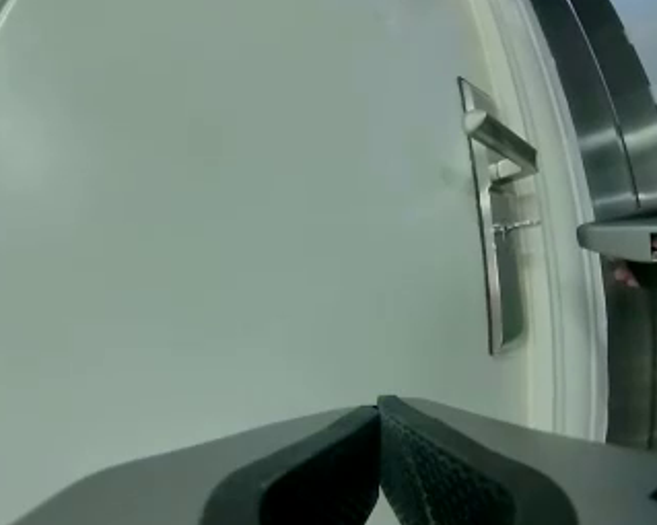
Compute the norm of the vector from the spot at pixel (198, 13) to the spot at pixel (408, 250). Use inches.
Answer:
Just about 9.6 in.
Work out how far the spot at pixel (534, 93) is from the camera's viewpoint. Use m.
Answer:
0.367 m from the camera.
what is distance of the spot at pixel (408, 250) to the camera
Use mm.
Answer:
250 mm.
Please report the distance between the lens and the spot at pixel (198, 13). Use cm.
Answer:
Roughly 18.2 cm from the viewpoint.
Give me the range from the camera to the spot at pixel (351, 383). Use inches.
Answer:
The depth is 8.1 in.
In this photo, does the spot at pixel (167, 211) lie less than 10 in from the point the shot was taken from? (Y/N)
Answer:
Y
